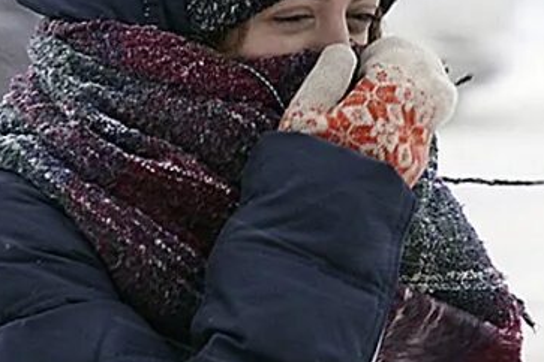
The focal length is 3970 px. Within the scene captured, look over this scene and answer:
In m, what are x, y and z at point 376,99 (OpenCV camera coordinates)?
(0.07, -0.05, 2.55)

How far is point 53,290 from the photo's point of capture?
8.25ft

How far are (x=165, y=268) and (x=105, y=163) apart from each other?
0.08 m

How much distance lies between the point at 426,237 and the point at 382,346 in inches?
3.3

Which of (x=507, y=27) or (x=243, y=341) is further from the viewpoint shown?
(x=507, y=27)

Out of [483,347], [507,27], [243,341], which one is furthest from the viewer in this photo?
[507,27]

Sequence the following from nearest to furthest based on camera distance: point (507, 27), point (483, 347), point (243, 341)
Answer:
point (243, 341), point (483, 347), point (507, 27)

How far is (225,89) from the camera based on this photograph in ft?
8.71

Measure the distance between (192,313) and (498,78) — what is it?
13.9 meters

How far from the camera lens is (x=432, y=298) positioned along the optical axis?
9.31ft

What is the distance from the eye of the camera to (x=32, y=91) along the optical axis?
277 cm

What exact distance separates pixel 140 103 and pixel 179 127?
3 centimetres

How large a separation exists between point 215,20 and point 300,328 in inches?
12.4

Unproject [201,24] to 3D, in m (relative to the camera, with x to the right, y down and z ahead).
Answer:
(-0.05, -0.11, 2.68)

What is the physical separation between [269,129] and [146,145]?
91 mm

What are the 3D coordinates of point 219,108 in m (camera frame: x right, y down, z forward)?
(-0.03, -0.05, 2.63)

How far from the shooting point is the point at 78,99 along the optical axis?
2666mm

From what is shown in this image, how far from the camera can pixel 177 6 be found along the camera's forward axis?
2.66 meters

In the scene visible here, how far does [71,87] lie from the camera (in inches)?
106

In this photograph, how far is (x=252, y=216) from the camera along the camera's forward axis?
2520 millimetres

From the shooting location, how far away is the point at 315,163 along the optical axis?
8.26ft

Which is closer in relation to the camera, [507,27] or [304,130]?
[304,130]
